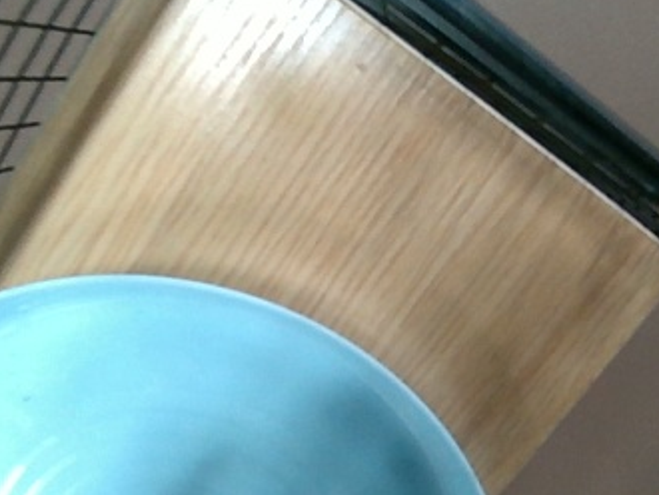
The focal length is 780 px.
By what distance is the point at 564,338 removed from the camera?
19.9 centimetres

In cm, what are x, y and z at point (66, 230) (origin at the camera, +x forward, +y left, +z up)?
(20.5, 6.5, 0.4)

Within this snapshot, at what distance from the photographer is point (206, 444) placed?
8.16 inches

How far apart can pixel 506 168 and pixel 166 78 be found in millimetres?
85

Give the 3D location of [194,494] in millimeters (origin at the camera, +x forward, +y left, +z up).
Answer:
(211, 36, -66)

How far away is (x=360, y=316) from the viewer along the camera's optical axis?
203 mm

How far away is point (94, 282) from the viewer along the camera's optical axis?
19.6cm

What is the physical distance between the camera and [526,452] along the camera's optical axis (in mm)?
207

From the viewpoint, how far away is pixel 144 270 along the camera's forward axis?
20.5 cm

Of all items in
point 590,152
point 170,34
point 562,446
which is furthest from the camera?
point 562,446

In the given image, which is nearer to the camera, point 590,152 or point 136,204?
point 590,152

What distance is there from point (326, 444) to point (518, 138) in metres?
0.09

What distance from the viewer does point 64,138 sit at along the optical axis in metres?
0.20

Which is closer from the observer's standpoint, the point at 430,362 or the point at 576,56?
the point at 430,362

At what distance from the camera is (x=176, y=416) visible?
20.6 cm

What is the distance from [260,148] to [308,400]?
65 millimetres

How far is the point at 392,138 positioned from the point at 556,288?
0.188 ft

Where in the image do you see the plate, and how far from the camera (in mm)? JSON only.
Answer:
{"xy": [148, 492], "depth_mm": 212}
